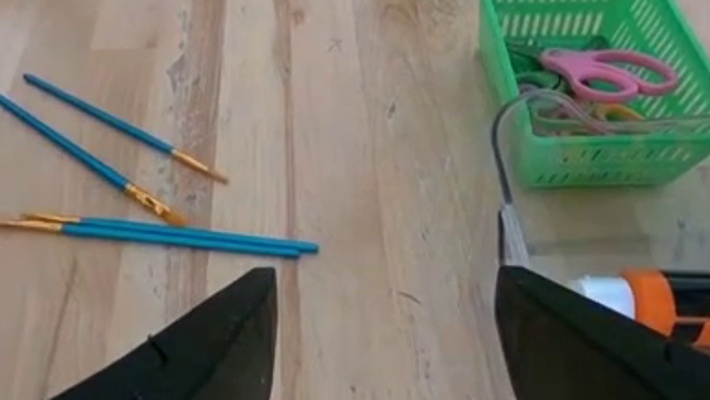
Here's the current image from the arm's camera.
Input: Compute the depth of point (367,52) in camera coordinates.
Output: around 0.413m
Input: From where this photo was taken, how far away is point (487,282)?
Output: around 0.312m
Input: How much distance lies between point (360,58) and point (699,133), point to point?
Output: around 0.209m
Input: I wonder if point (699,133) is further away from the camera than point (360,58).
Output: nope
